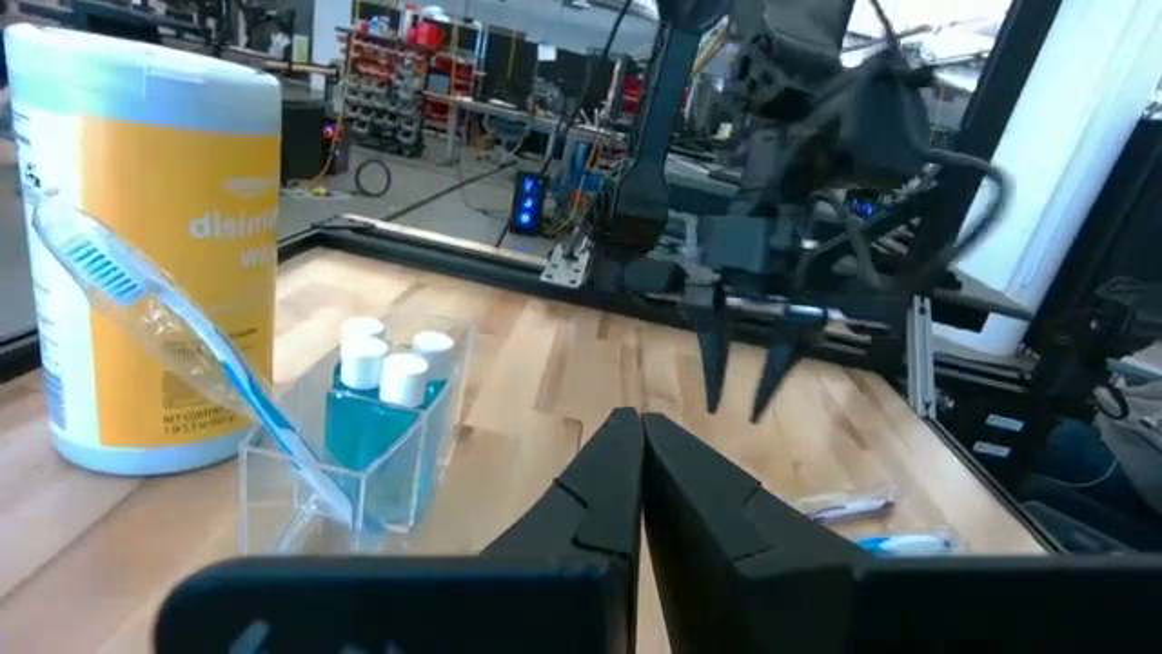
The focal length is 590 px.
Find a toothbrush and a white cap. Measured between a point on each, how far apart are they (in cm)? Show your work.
Toothbrush: at (131, 291), depth ≈ 21.6 cm
White cap: at (405, 366), depth ≈ 29.2 cm
Gap across the image ≈ 8.5 cm
Depth gap = 29.2 - 21.6 = 7.6 cm
Straight-line distance = sqrt(gap across the image^2 + depth gap^2) = sqrt(8.5^2 + 7.6^2) = 11.4 cm
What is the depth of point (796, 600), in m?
0.046
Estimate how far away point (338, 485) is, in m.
0.256
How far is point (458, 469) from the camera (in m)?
0.376
